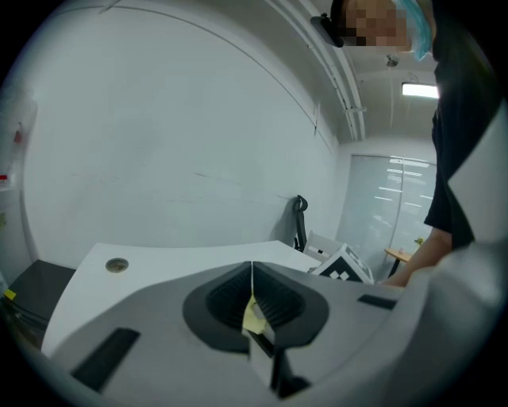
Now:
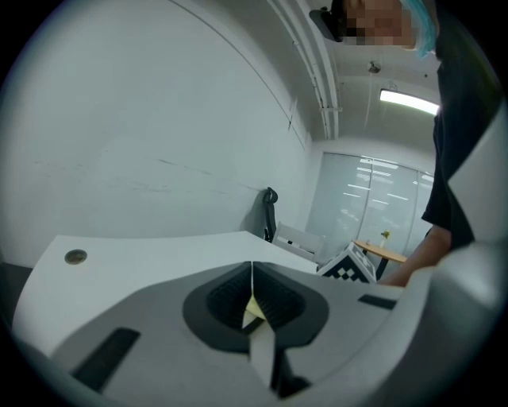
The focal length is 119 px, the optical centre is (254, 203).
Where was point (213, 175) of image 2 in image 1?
[245, 186]
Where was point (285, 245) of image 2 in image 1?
[315, 254]
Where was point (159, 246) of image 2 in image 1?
[197, 255]
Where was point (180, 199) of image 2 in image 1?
[214, 209]
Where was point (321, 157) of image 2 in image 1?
[349, 161]
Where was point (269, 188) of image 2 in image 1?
[299, 196]
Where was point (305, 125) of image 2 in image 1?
[331, 128]
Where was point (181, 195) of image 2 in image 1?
[215, 206]
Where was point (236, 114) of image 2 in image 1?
[263, 124]
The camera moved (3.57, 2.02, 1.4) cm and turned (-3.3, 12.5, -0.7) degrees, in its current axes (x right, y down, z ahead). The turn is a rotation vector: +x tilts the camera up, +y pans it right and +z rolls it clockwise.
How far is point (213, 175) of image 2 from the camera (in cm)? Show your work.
Match in image 1: (245, 186)
Lens distortion: small
With the camera's turn undone = (245, 186) rotated by (3.3, -12.5, 0.7) degrees = (218, 178)
Shift in x = 218 - 213 = 5 px, too small to triangulate
Depth ≈ 77.9 cm
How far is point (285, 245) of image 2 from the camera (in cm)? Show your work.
Match in image 1: (315, 254)
Lens distortion: too large to triangulate
Depth ≈ 86.6 cm
